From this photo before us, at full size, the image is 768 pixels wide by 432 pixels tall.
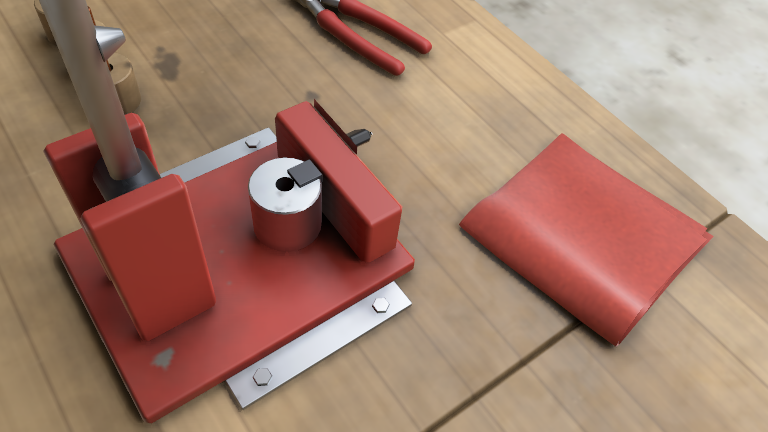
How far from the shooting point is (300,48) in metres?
0.59

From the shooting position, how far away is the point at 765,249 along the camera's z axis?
49.4 cm

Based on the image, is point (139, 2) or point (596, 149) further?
point (139, 2)

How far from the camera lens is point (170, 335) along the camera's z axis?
0.40 meters

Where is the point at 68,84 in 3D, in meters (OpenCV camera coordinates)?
(-0.264, -0.110, 0.538)

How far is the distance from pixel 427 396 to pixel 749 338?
0.23 metres

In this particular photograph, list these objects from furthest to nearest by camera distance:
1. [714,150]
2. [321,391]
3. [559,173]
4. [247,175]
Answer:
1. [714,150]
2. [559,173]
3. [247,175]
4. [321,391]

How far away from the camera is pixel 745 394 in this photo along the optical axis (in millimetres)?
421

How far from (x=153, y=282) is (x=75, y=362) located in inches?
3.68

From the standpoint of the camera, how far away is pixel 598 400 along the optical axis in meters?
0.41

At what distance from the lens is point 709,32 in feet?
7.01

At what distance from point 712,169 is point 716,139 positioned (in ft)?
0.41

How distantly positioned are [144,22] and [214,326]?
33.0cm

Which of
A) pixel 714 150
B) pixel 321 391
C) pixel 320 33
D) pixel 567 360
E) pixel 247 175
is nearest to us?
pixel 321 391

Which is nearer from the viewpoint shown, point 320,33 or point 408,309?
point 408,309

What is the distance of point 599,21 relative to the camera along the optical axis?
2.12 m

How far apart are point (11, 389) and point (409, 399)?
239mm

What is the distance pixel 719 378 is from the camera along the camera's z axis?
0.43 m

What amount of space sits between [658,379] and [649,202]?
5.74 inches

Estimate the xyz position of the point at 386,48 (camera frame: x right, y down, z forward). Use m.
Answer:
(0.002, -0.156, 0.598)

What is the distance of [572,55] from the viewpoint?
79.03 inches

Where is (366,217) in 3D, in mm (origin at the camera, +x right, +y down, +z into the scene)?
(-11, 1, 408)

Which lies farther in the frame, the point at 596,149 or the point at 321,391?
the point at 596,149
